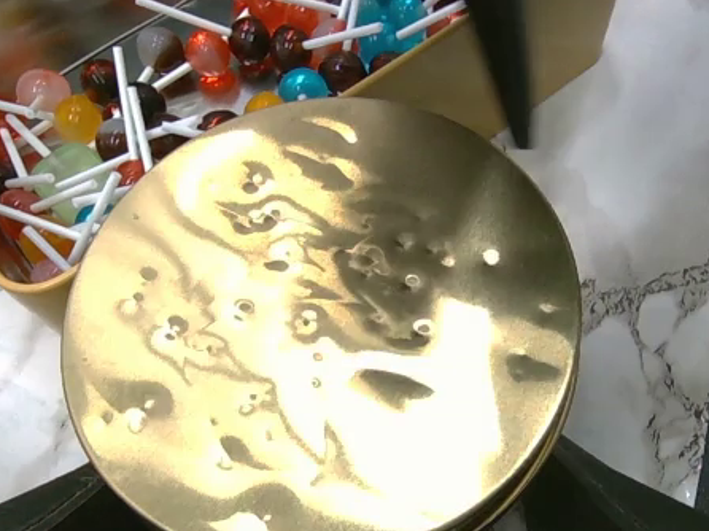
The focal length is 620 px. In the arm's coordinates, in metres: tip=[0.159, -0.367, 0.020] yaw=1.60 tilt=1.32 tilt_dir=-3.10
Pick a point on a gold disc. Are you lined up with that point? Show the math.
Gold disc: pixel (326, 342)
Spot straight below the gripper: (357, 435)
Offset right in the image ≈ 0.002 m
Offset up in the image ≈ -0.005 m (as if seen from straight overhead; perspective puts the point's pixel above the landing spot)
Image right, in the arm's axes = (cos(yaw), sin(yaw)) = (cos(1.60), sin(1.60)) = (-0.029, 1.000)
Image up, in the arm's axes = (-sin(yaw), cos(yaw)) = (-1.000, -0.029)
Move = offset right × image right + offset up × image up = 0.002 × (-0.029, 1.000) + (-0.005) × (-1.000, -0.029) = (0.005, 0.002) m
Goal = tip + move = (0.159, -0.367) + (0.005, 0.002) = (0.164, -0.365) m
Length of the move = √(0.005² + 0.002²) = 0.005 m
Lined up (within 0.02 m)? 0.005 < 0.02, so yes
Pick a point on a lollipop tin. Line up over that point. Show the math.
Lollipop tin: pixel (573, 26)
Spot straight below the gripper: (357, 435)
Offset right in the image ≈ 0.062 m
Offset up in the image ≈ 0.113 m
Image right, in the arm's axes = (cos(yaw), sin(yaw)) = (cos(1.60), sin(1.60)) = (-0.029, 1.000)
Image up, in the arm's axes = (-sin(yaw), cos(yaw)) = (-1.000, -0.029)
Move = offset right × image right + offset up × image up = 0.062 × (-0.029, 1.000) + 0.113 × (-1.000, -0.029) = (-0.115, 0.059) m
Goal = tip + move = (0.159, -0.367) + (-0.115, 0.059) = (0.044, -0.308) m
Length of the move = √((-0.115)² + 0.059²) = 0.129 m
Already lined up (within 0.02 m)? 0.129 ≥ 0.02, so no
